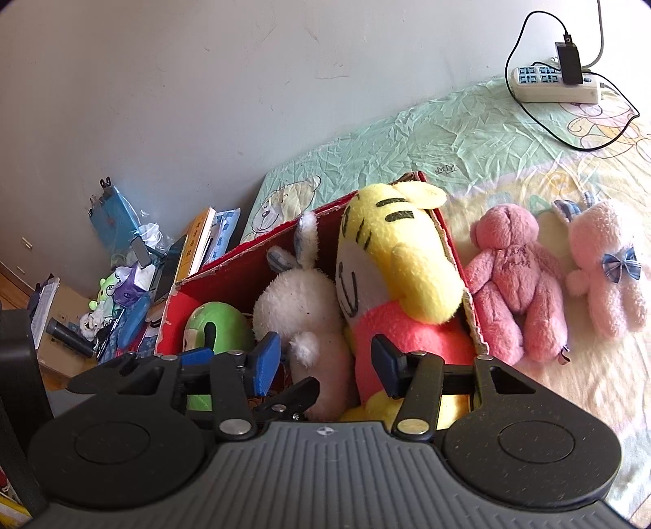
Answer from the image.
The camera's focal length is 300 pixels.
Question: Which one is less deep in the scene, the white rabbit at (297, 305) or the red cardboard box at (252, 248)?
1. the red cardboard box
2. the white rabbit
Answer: 2.

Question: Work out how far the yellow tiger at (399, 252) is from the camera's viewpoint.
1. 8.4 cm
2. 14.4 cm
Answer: 2.

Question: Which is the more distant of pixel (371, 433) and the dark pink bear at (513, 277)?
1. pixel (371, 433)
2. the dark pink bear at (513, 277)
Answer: 2.

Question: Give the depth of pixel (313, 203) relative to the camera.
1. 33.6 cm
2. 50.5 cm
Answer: 2.

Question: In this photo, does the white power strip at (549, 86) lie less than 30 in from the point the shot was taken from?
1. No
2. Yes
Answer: 2.

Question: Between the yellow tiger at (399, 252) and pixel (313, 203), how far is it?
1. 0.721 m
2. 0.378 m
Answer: 2.

